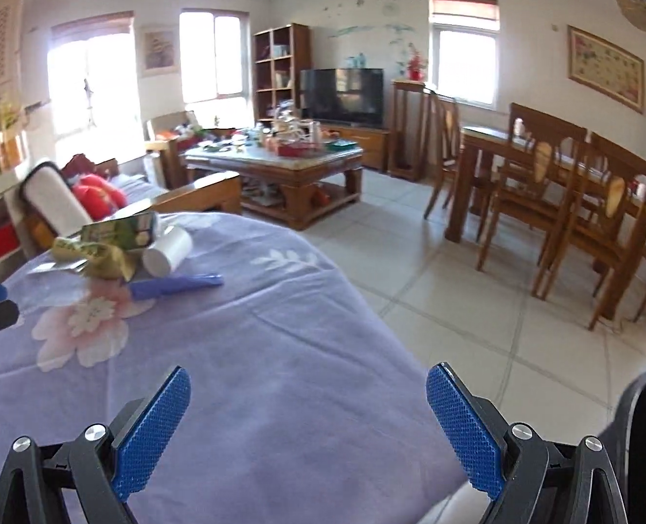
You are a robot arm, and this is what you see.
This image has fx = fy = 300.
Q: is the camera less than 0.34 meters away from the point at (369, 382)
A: yep
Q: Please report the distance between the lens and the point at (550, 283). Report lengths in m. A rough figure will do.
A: About 1.4 meters.
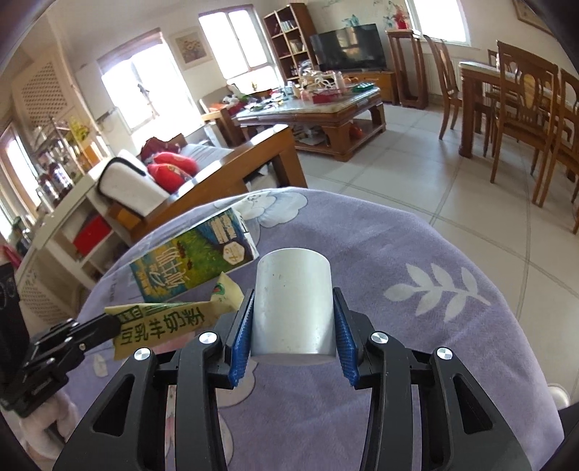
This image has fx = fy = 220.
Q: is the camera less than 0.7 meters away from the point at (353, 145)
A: nope
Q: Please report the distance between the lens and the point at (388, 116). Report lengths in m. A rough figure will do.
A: About 2.1 meters.
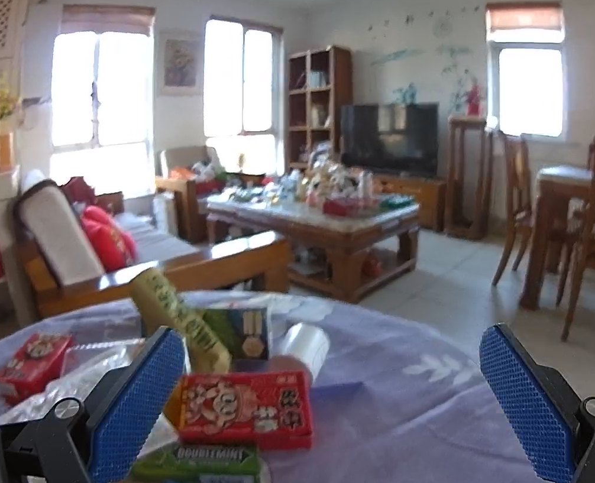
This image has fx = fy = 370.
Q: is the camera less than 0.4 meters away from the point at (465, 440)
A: yep
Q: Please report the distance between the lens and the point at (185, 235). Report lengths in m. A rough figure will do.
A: About 3.0 meters.
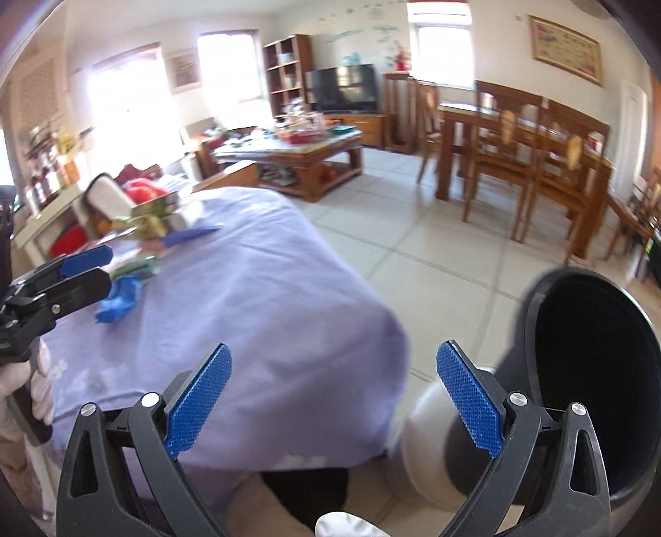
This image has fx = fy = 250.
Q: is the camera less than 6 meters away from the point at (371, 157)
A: yep
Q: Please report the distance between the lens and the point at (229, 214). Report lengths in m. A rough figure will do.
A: About 0.4 meters.
